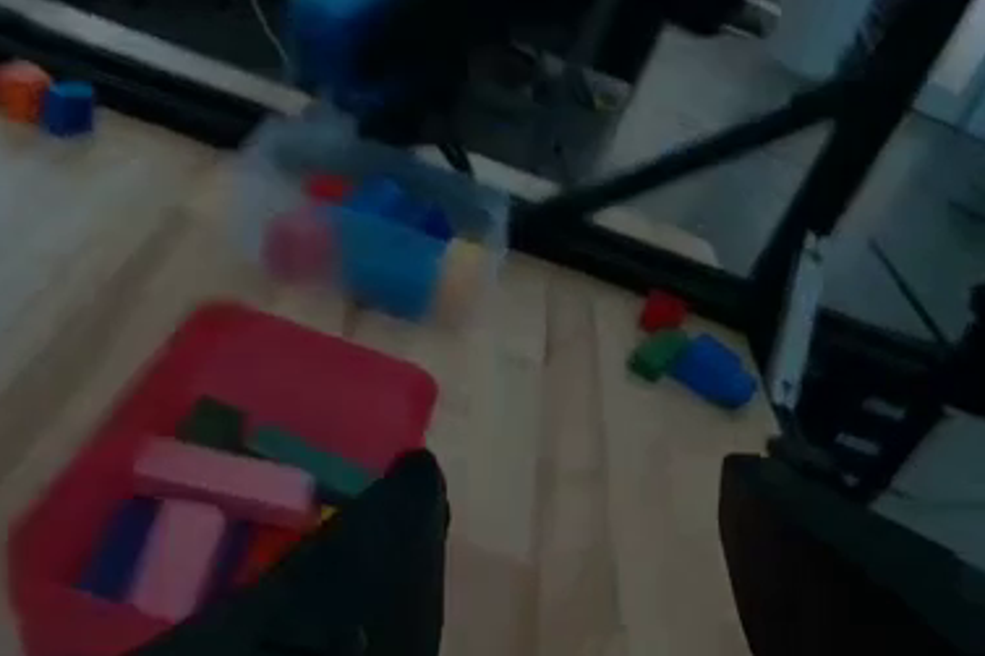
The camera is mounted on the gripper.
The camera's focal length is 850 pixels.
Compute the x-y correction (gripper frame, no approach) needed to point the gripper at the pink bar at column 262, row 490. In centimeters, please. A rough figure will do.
12 centimeters left; 13 centimeters down

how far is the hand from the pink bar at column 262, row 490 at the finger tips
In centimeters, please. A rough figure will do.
29 centimeters

